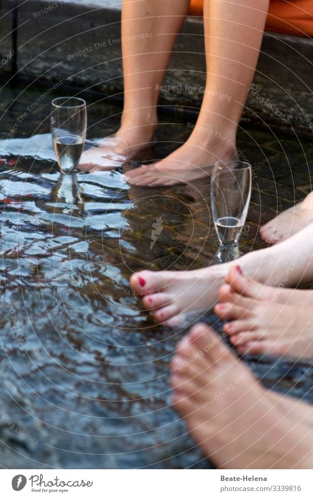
What is the distance between the camera and the champagne glass at (x=230, y=199) in m?
1.76
distance from camera to point (x=276, y=304) in m?
1.62
Point (x=129, y=380) and point (x=0, y=227): which is further from the camera?
point (x=0, y=227)
How far is point (x=113, y=396) from me, looking through this camera in m?
1.52
